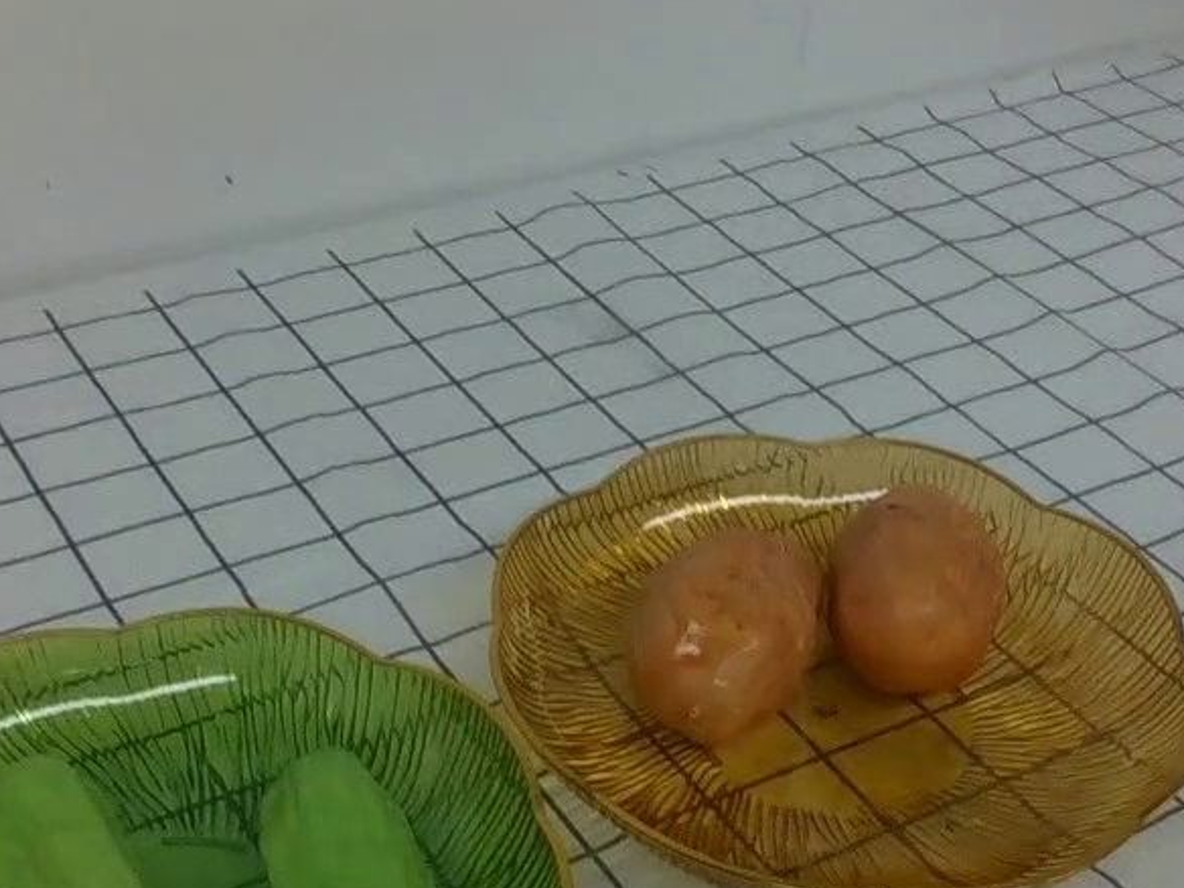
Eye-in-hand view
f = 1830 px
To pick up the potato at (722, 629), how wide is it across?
The potato at (722, 629): about 6.1 cm.

